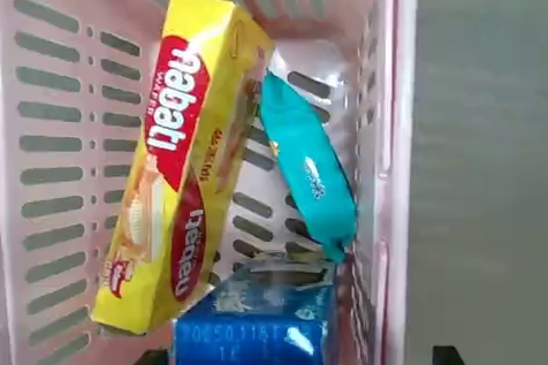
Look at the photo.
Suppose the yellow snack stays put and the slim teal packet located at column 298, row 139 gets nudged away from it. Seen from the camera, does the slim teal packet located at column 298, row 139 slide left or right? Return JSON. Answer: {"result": "right"}
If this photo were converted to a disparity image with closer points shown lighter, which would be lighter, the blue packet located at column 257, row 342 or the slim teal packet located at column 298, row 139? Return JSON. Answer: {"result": "the blue packet"}
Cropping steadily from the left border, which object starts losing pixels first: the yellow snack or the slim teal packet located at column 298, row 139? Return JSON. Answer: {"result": "the yellow snack"}
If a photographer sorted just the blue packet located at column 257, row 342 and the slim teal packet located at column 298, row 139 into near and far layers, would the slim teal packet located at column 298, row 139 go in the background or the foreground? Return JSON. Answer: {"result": "the background"}
